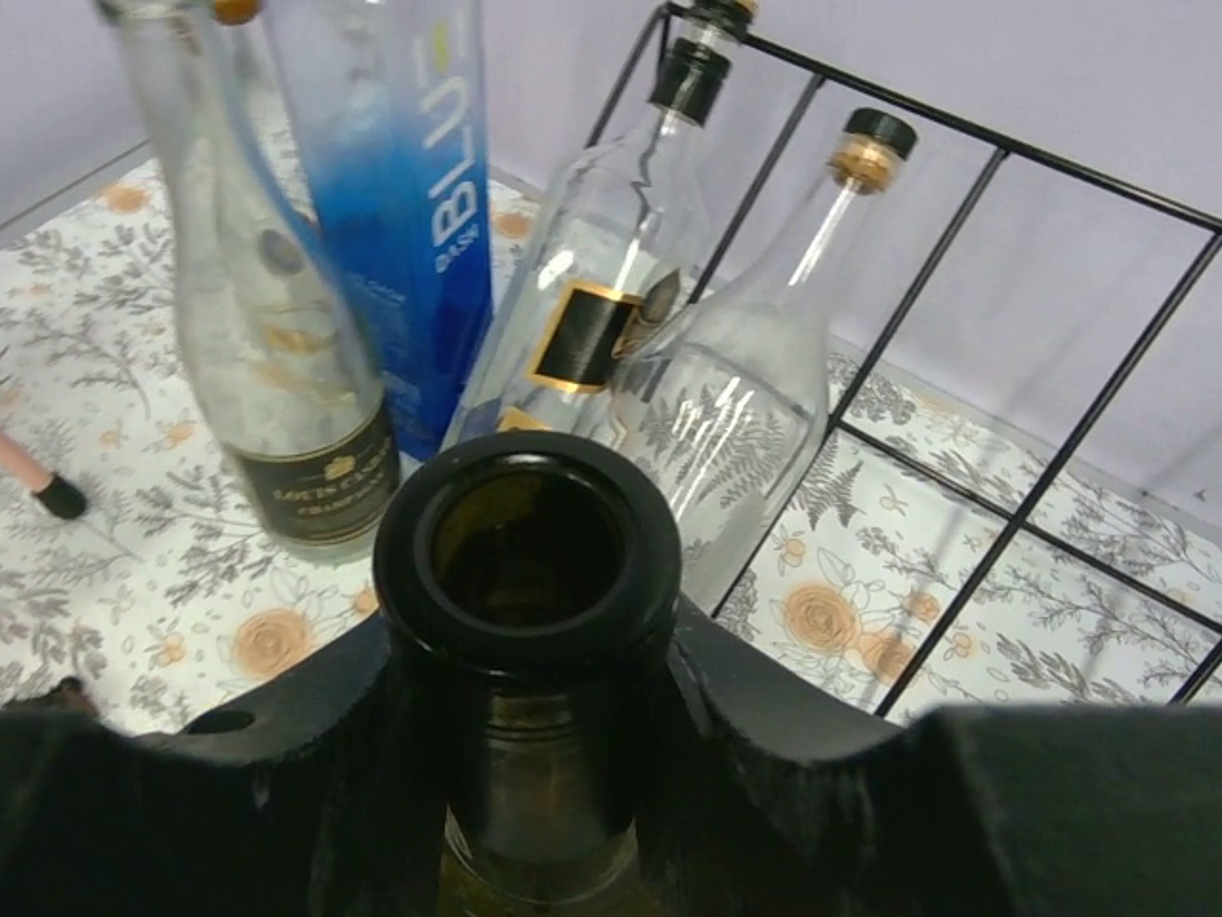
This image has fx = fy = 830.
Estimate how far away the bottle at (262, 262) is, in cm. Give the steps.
Actual size ≈ 5.7 cm
Opposite edges: (176, 303), (314, 239)
Size in the image = √((314 − 176)² + (303 − 239)²) = 152 px
Distance from the camera = focal length × actual size ÷ size in the image = 830 × 5.7 ÷ 152 = 31.1 cm
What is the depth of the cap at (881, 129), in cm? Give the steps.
Actual size ≈ 2.8 cm
Opposite edges: (850, 115), (914, 145)
Size in the image = √((914 − 850)² + (145 − 115)²) = 71 px
Distance from the camera = focal length × actual size ÷ size in the image = 830 × 2.8 ÷ 71 = 32.7 cm
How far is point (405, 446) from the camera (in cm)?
48.0
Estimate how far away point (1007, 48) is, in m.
0.392
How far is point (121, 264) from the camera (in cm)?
58.3
